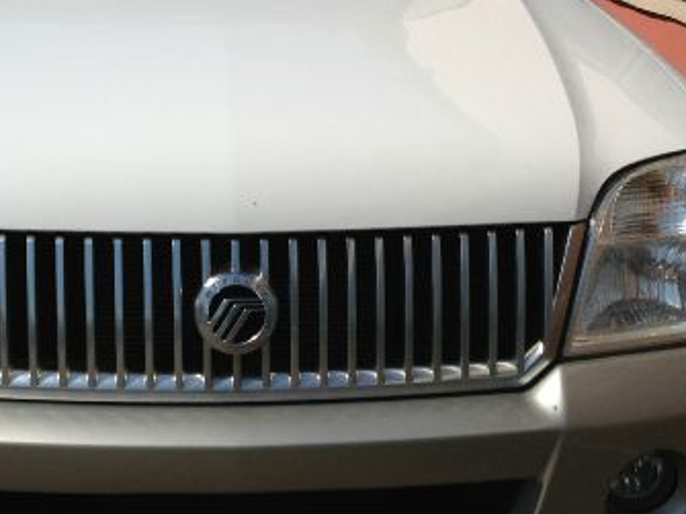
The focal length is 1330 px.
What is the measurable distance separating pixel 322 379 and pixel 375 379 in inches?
3.4

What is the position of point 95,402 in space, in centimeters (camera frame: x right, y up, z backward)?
(-39, -23, -206)

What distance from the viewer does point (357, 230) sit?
2103 millimetres

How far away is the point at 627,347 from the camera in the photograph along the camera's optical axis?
7.27 feet

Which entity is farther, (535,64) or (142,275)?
(535,64)

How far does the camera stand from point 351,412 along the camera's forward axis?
2.09 metres

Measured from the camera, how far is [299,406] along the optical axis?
2098 mm

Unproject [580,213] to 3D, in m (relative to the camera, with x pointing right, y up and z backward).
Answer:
(0.38, 0.07, -2.20)

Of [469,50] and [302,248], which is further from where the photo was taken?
[469,50]

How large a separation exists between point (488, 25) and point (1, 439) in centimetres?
140

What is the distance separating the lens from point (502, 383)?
2.15 metres

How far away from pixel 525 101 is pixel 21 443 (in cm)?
107

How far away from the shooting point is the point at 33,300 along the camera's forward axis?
2.05 m

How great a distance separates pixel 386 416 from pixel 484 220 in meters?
0.35

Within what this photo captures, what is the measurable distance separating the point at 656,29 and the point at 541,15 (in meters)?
3.01

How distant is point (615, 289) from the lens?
2238 millimetres

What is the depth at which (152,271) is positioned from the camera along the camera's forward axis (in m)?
2.07

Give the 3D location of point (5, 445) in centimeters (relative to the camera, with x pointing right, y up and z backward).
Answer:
(-51, -29, -199)

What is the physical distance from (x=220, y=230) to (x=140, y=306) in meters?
0.17

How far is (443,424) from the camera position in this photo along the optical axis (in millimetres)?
2086
